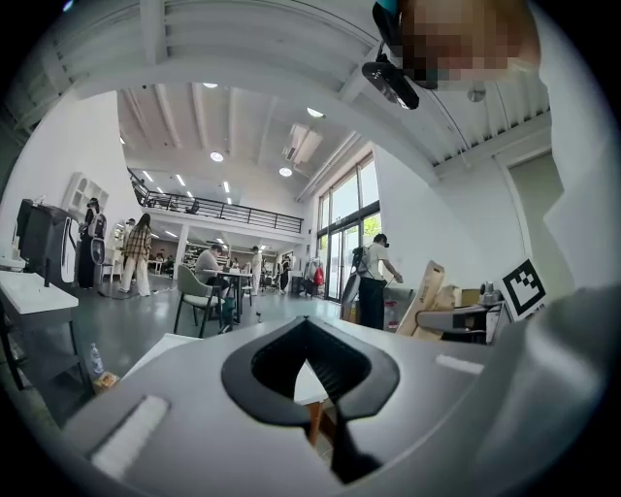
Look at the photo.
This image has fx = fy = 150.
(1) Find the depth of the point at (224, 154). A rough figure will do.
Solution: In this image, the depth of the point at (224, 154) is roughly 592 cm.
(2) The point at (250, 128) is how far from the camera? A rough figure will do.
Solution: The point at (250, 128) appears at a camera distance of 472 cm.
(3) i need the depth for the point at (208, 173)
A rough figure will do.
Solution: The distance between the lens and the point at (208, 173) is 588 cm.
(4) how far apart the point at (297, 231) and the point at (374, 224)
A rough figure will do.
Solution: A straight line from the point at (297, 231) to the point at (374, 224) would be 434 cm long.
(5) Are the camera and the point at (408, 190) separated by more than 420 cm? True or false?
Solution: False.
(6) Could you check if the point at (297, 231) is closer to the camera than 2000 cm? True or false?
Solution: True.
